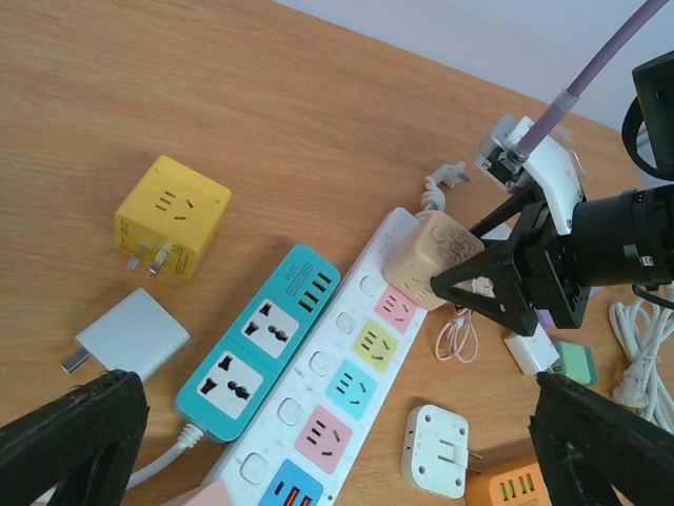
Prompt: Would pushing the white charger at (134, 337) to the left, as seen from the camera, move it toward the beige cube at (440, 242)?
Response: no

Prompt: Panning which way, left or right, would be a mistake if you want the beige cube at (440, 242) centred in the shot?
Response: left

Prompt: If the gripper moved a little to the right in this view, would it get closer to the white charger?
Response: no

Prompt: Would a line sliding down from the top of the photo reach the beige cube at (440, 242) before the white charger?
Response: yes

